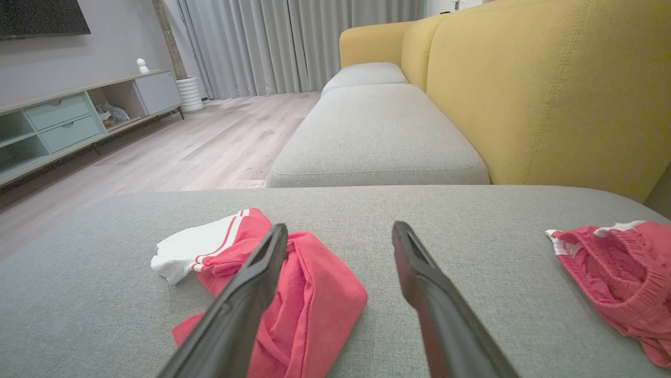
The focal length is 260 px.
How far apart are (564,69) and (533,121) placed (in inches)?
3.86

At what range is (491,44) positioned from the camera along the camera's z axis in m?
0.654

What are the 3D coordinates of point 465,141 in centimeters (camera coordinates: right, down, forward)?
(34.9, -18.6, 69.6)

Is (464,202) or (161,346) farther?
(464,202)

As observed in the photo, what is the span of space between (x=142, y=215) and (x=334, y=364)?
44.5cm

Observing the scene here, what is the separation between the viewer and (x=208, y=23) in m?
3.222

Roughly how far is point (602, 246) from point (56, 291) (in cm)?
65.4

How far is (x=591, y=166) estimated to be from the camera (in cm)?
49.4

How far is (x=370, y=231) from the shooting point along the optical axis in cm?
35.2

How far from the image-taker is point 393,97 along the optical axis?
1128 mm

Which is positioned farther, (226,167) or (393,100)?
(226,167)

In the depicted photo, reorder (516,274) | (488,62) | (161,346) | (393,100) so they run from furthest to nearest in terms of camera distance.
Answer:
1. (393,100)
2. (488,62)
3. (516,274)
4. (161,346)

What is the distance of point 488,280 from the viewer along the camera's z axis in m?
0.273

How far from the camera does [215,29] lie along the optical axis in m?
3.252

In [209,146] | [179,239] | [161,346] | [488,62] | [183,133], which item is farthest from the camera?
[183,133]

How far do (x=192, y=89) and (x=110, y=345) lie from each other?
11.329 feet

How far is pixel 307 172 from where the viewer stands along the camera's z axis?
2.125ft

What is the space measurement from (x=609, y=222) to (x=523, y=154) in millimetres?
239

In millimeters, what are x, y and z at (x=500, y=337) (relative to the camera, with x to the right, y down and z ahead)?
(144, 112, 224)

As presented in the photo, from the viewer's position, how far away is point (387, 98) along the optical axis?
3.659 feet

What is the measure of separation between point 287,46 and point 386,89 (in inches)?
103.65

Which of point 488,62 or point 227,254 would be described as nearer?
point 227,254

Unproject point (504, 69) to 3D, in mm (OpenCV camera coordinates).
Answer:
(390, -327, 588)
